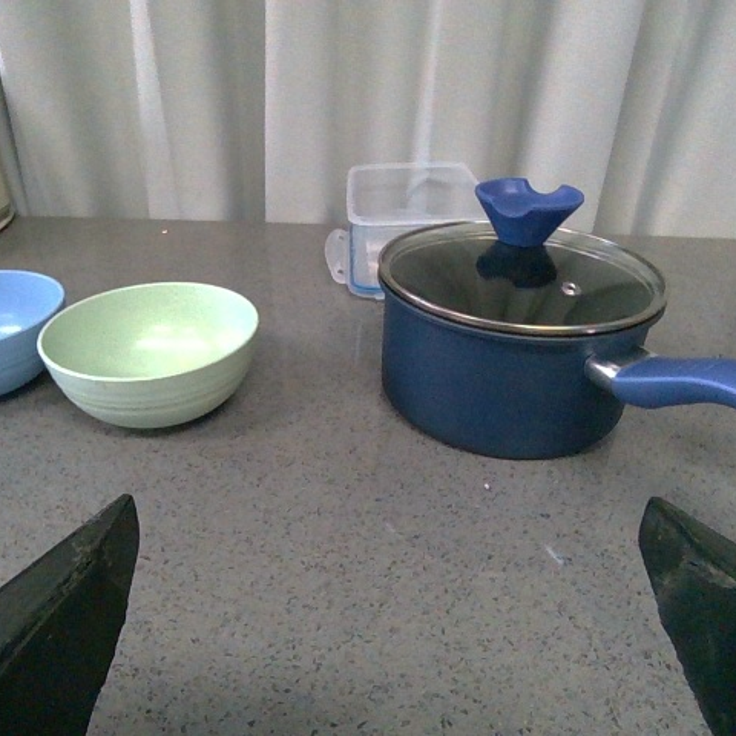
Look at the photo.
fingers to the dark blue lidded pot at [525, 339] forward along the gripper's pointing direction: 7.8in.
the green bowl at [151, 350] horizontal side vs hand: Left.
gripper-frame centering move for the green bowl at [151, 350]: Left by 5.3in / down by 5.2in.
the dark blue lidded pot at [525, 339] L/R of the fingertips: Right.
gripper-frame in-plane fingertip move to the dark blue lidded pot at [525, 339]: Right by 3.6in / down by 2.7in.
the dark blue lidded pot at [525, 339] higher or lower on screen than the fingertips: Higher.
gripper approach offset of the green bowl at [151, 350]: 12.2in.
